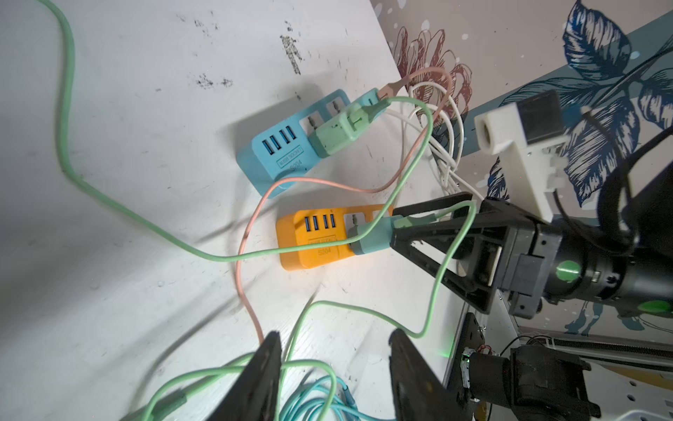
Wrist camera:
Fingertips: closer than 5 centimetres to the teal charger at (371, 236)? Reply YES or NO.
NO

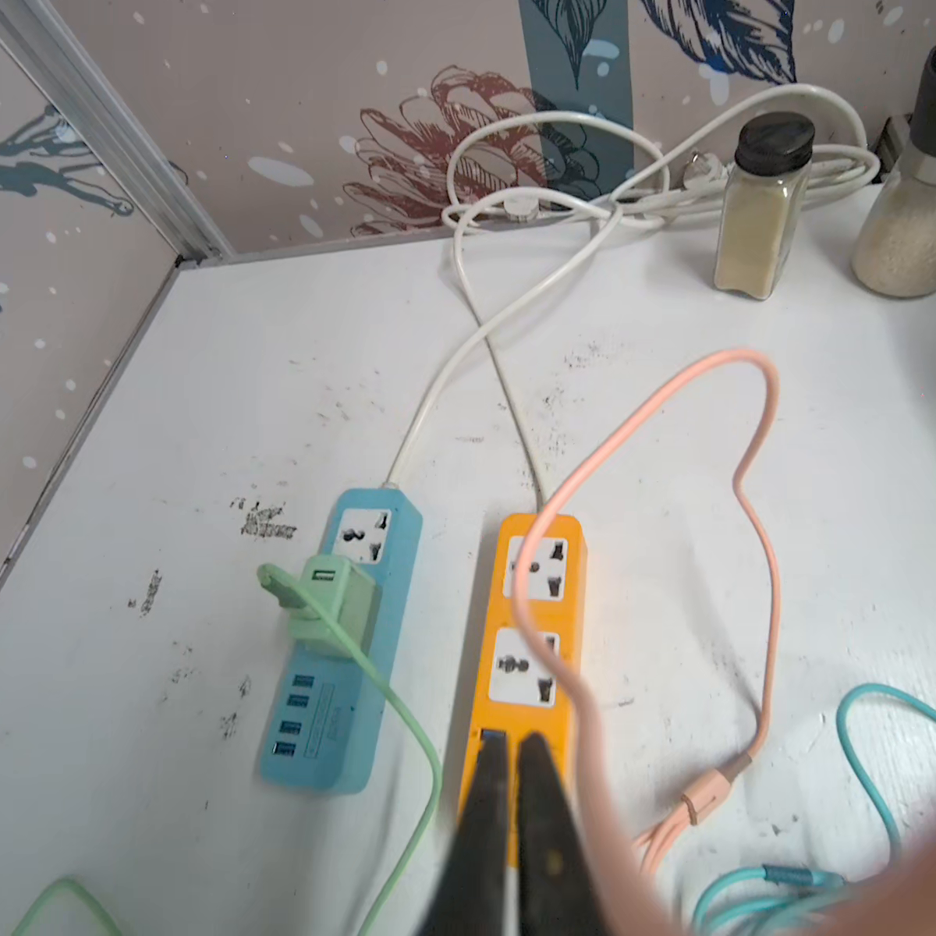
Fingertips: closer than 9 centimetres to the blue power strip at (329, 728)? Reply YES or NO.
NO

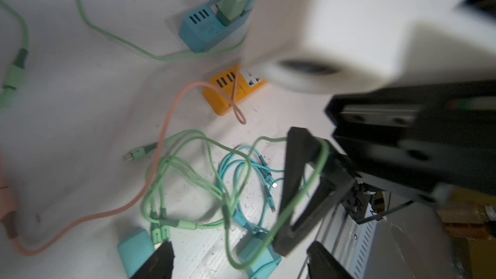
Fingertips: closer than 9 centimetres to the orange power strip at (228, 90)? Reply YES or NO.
NO

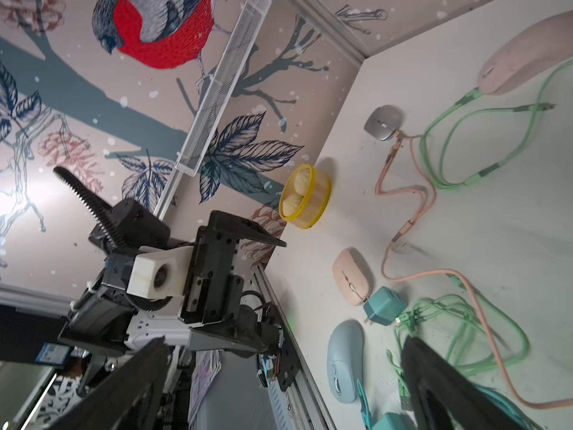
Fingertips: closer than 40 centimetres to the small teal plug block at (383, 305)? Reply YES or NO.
YES

